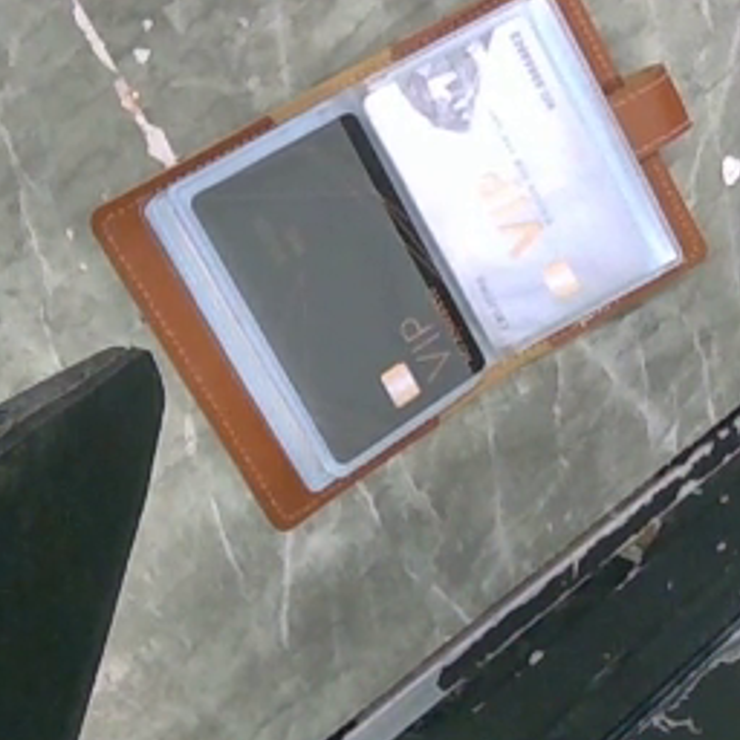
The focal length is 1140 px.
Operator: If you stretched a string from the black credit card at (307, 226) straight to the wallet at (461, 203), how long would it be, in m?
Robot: 0.047 metres
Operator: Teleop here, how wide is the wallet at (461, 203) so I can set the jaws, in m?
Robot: My estimate is 0.103 metres.
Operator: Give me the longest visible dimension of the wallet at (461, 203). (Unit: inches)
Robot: Approximately 6.5 inches.
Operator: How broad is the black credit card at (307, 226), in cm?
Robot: About 5.1 centimetres across.
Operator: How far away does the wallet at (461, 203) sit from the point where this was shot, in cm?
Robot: The camera is 33.5 centimetres from the wallet at (461, 203).
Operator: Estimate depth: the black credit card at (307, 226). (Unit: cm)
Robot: About 31.4 centimetres.
